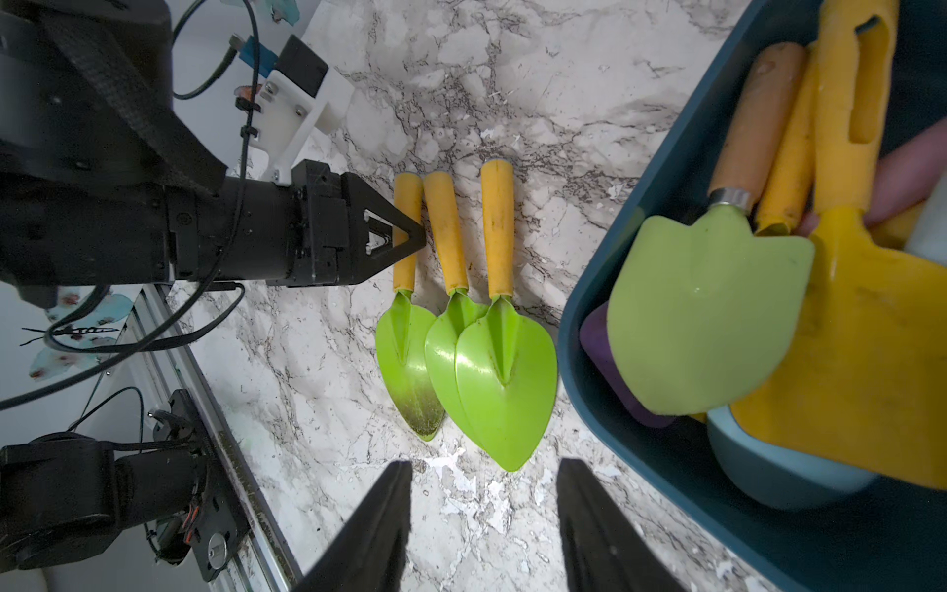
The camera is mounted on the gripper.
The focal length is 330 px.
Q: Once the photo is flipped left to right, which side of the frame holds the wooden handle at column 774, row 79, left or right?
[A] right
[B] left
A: [B] left
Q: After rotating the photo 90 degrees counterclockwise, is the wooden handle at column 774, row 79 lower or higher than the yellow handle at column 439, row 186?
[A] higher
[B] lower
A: [A] higher
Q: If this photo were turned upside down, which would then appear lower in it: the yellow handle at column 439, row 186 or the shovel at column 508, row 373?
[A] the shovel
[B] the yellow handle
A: [B] the yellow handle
